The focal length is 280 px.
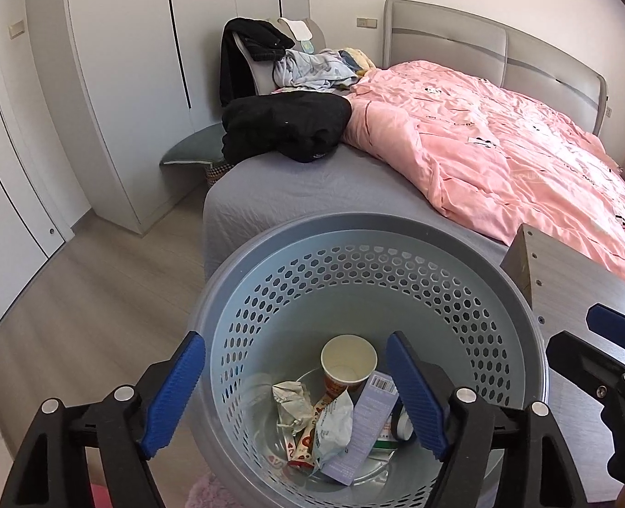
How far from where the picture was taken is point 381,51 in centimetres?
170.3

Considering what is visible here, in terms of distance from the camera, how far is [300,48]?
1.45 metres

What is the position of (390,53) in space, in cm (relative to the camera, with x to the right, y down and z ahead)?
(61.7, -152.5, 169.6)

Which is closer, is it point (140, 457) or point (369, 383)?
point (140, 457)

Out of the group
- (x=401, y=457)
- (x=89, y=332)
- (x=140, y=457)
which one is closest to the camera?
(x=140, y=457)

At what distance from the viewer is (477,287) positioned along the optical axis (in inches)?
8.97

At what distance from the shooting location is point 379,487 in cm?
27.0

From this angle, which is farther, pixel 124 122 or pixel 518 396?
pixel 124 122

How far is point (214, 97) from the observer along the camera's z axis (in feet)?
4.35

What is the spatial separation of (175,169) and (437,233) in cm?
137.9

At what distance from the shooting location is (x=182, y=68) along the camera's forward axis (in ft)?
3.43

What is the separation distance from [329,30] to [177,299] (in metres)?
2.07

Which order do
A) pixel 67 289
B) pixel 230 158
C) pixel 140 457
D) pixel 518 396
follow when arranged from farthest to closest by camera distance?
pixel 67 289
pixel 230 158
pixel 518 396
pixel 140 457

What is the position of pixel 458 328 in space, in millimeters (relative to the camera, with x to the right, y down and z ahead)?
(153, 75, 258)

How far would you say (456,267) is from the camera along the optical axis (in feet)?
0.80

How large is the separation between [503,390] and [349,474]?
21.1 centimetres

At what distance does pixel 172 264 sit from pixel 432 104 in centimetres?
127.5

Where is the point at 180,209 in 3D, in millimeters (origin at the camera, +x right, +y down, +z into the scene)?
(-681, -242, 1348)

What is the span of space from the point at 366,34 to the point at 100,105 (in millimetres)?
1846

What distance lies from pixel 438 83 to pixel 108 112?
5.434ft

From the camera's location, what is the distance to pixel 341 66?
4.139 feet

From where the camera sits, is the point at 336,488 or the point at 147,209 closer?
the point at 336,488

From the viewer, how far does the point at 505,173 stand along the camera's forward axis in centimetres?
57.5
